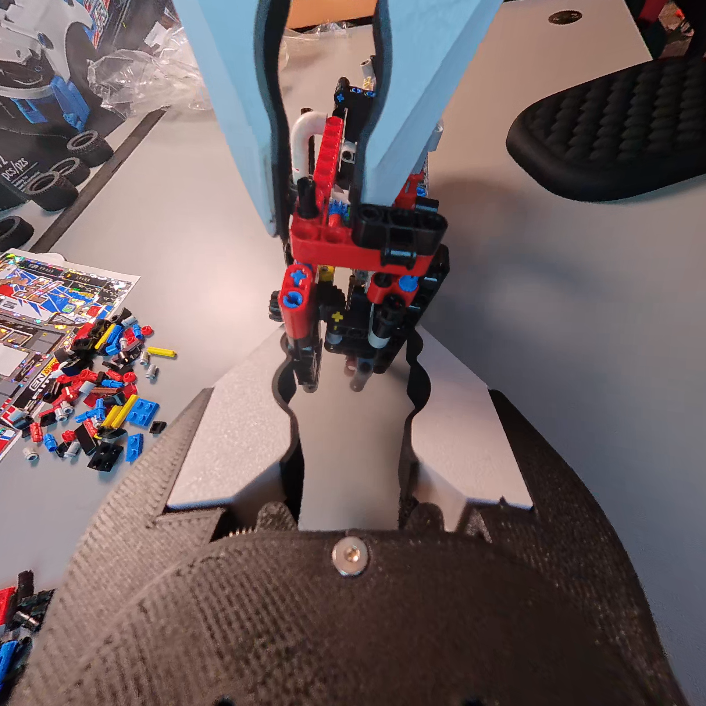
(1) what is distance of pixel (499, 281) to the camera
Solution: Somewhere near 0.205 m.
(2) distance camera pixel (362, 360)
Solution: Maybe 0.126 m.
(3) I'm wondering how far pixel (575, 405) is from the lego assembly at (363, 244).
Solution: Roughly 0.155 m.
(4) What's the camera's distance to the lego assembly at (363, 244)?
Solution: Approximately 0.076 m.
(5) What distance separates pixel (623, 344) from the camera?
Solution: It's about 0.171 m away.
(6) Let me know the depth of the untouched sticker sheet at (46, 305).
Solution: It's roughly 0.265 m from the lens.
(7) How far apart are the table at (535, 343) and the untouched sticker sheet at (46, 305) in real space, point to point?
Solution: That's roughly 0.397 m.
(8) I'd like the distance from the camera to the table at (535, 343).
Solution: Approximately 0.180 m.
